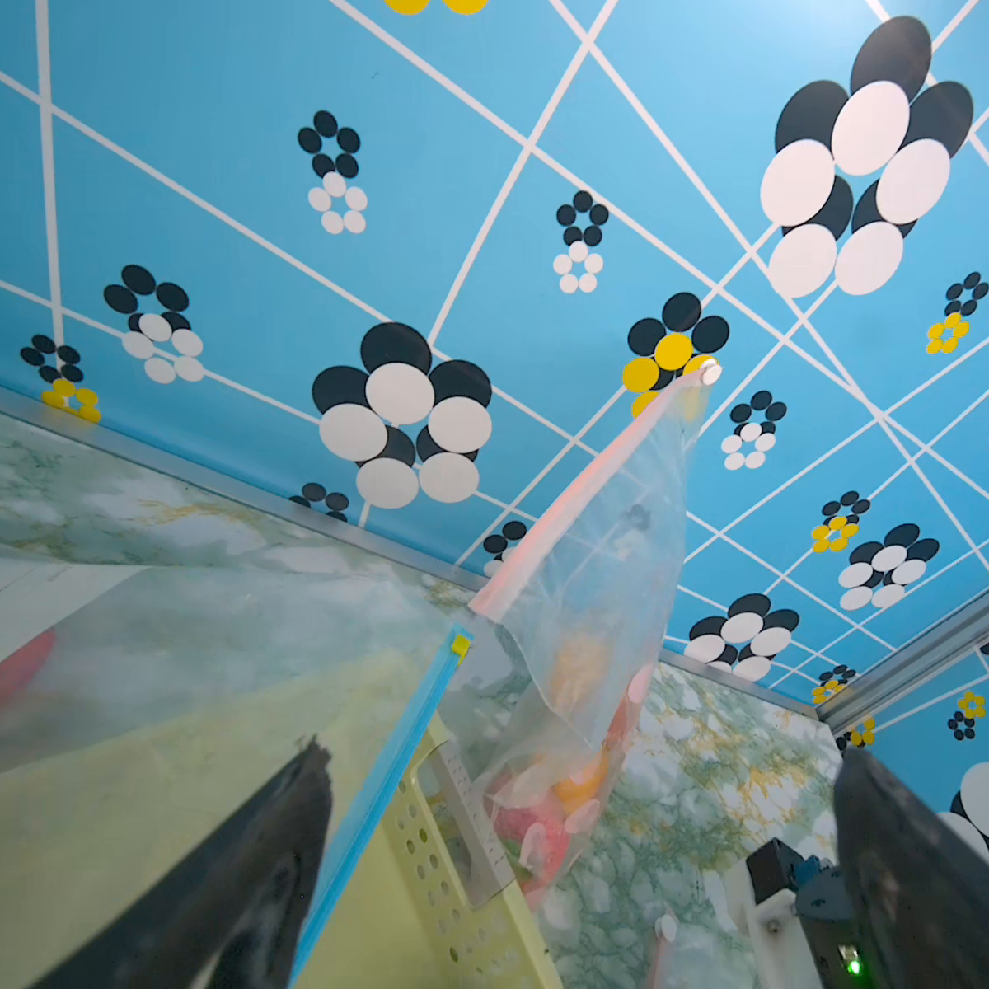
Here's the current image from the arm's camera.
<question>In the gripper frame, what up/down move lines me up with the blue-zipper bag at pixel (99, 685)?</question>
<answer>Down: 17.0 cm.</answer>
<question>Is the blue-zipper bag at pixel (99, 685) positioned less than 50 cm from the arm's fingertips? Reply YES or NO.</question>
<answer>YES.</answer>
